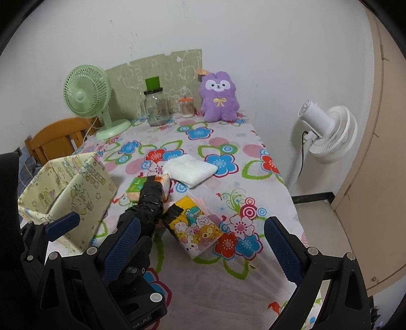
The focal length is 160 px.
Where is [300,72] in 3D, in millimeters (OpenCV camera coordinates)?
(447, -459, 490)

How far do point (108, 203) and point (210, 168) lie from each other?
21.1 centimetres

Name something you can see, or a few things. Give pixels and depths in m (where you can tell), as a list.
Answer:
- yellow cartoon pack [195,224]: 0.190 m
- purple plush [219,96]: 0.494 m
- black plastic-wrapped roll [150,203]: 0.190 m
- pale yellow fabric bin [68,188]: 0.162 m
- white floor fan [327,132]: 0.464 m
- green tissue pack [138,188]

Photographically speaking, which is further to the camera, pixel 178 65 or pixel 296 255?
pixel 178 65

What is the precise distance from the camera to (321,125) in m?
0.465

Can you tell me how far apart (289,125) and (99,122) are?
0.983 meters

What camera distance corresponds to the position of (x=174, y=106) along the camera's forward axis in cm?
64.0

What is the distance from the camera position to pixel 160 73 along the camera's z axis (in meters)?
0.542

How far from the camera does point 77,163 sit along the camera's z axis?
24.2 cm

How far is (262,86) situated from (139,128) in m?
0.539

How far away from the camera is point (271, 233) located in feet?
0.317

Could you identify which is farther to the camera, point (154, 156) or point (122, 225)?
point (154, 156)

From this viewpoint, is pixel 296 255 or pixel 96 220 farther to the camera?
pixel 96 220

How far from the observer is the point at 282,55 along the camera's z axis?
17.94 inches

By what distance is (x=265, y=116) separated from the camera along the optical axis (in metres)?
0.652

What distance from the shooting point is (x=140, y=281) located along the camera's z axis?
0.078 meters

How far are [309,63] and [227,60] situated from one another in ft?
1.279

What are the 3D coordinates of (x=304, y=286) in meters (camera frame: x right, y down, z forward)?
(0.042, 0.046, 0.041)
